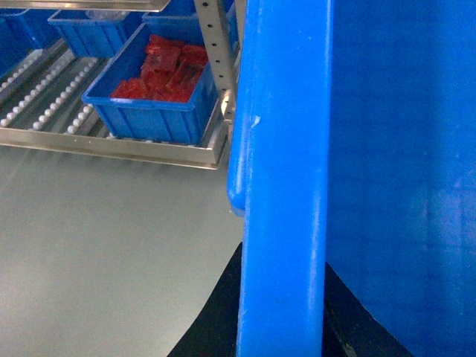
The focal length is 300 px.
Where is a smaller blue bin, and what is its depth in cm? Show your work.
Location: (100, 39)
Edges: (94, 56), (95, 20)
Size in pixels = √((95 − 94)² + (56 − 20)²) = 36 px
Physical size ≈ 17.0 cm
Distance = focal length × physical size ÷ size in pixels = 300 × 17.0 ÷ 36 = 141.7 cm
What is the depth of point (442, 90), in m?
0.219
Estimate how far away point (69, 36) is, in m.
1.360
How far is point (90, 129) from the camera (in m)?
1.126
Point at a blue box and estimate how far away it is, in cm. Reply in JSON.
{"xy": [154, 120], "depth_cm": 93.7}
